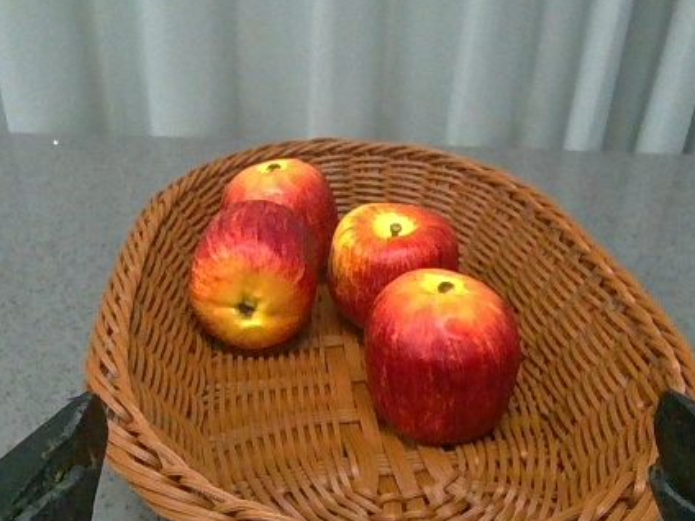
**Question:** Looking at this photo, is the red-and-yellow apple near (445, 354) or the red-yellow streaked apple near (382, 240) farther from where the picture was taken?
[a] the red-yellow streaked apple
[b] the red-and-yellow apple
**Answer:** a

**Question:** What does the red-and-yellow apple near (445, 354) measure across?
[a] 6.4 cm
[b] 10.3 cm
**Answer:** a

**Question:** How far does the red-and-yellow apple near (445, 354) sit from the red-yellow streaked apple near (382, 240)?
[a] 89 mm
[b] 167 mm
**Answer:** a

